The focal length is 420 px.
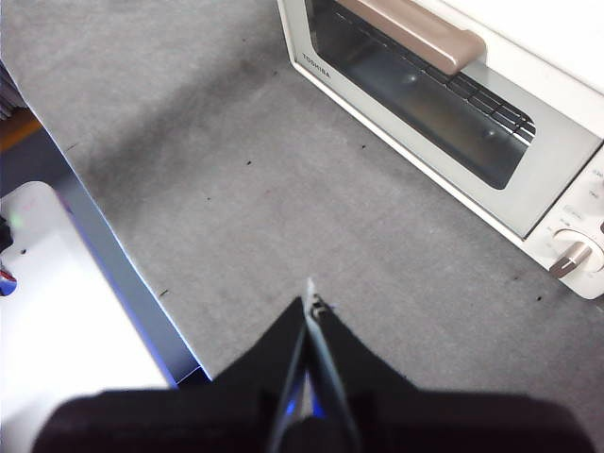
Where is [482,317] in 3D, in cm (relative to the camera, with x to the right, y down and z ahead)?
(14.5, 7.8, 35.9)

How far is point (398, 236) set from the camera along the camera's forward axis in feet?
1.307

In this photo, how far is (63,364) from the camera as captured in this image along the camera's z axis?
0.390 metres

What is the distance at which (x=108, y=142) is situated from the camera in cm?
49.0

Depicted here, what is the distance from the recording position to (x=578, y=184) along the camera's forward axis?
25.5cm

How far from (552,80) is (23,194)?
51.7 centimetres

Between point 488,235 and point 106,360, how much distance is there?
36.5 centimetres

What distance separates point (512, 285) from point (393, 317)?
4.17 inches

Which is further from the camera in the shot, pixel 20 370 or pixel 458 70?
pixel 20 370

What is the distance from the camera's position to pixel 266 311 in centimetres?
38.4

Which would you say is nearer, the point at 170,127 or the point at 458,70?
the point at 458,70

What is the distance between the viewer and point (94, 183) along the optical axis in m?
0.466

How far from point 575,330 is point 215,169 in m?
0.364

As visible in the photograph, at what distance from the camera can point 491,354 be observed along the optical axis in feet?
1.136

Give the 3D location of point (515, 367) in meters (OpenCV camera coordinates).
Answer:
(0.164, 0.113, 0.340)

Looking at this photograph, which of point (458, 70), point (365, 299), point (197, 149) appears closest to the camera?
point (458, 70)

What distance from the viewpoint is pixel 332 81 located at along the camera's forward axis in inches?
17.47

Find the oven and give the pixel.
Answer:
[453,103]
